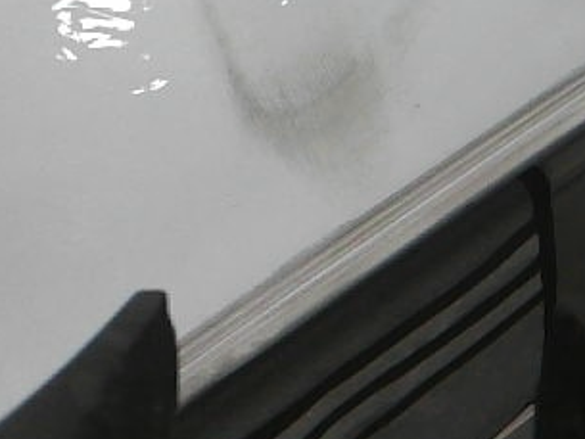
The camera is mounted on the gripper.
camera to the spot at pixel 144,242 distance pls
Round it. 30 centimeters
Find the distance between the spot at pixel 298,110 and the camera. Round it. 31 centimeters
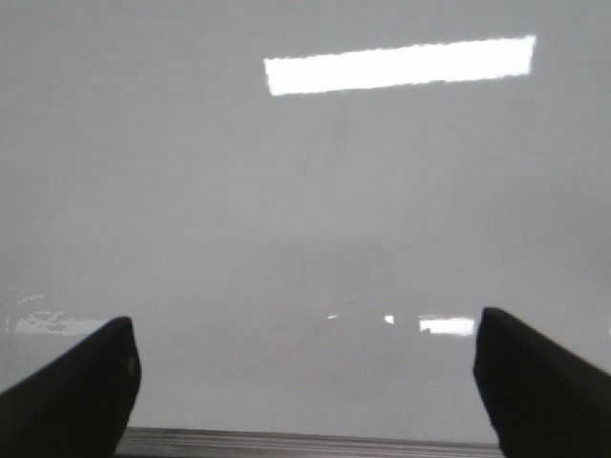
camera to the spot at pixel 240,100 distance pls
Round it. 35 centimeters
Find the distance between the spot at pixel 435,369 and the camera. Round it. 32 centimeters
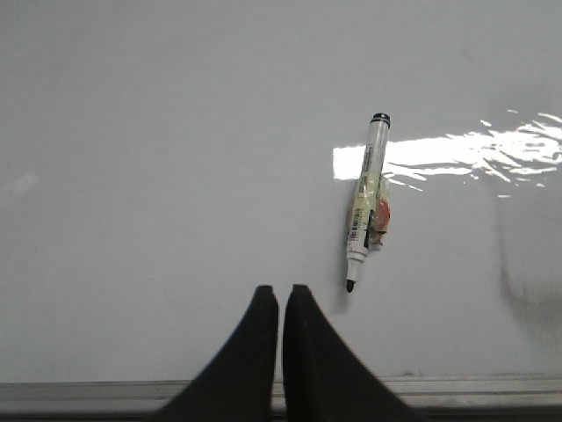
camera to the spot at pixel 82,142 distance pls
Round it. 37 centimeters
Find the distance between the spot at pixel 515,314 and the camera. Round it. 29 centimeters
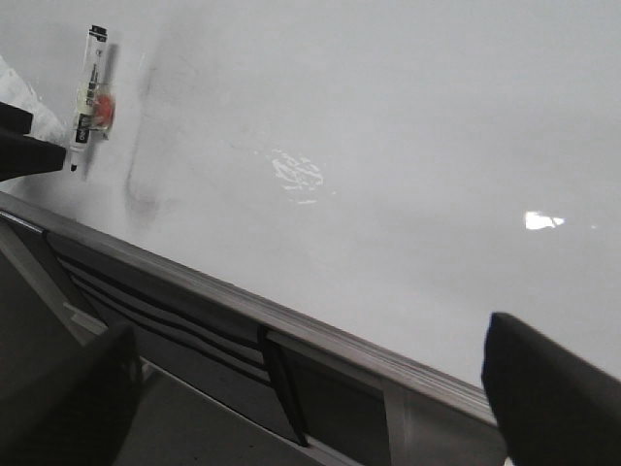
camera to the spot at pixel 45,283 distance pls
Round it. 89 centimeters
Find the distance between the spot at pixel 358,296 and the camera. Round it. 34 centimeters
